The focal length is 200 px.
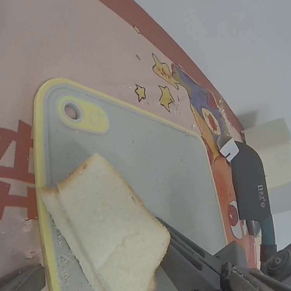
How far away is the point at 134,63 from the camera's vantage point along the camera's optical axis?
9.50 inches

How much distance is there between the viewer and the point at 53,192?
91mm

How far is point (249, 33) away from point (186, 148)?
0.364 metres

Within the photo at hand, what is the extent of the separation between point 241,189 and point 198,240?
203 mm

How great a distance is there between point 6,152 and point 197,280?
14.4 centimetres

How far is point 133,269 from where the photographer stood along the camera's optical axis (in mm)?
91

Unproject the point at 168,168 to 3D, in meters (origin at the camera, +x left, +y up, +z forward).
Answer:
(-0.024, -0.023, 0.208)

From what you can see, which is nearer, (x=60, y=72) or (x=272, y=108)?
(x=60, y=72)

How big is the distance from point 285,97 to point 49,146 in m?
0.788

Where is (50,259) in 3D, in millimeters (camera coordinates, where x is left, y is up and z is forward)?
(48, -57, 86)

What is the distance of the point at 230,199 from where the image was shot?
344mm

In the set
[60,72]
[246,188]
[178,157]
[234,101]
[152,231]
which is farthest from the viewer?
[234,101]

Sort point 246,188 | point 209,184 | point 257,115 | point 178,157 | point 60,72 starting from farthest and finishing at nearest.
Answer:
point 257,115 → point 246,188 → point 209,184 → point 178,157 → point 60,72

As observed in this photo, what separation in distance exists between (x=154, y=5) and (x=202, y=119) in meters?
0.235

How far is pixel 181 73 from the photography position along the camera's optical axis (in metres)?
0.375

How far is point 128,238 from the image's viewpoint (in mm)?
99

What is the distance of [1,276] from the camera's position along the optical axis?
6.7 cm

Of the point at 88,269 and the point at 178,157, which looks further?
the point at 178,157

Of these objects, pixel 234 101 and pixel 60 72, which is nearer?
pixel 60 72

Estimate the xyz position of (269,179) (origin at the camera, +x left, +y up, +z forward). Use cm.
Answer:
(-45.4, -11.4, 68.0)

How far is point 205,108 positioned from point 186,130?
166mm

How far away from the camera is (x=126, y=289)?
0.084 m

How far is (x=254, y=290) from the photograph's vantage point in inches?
2.70
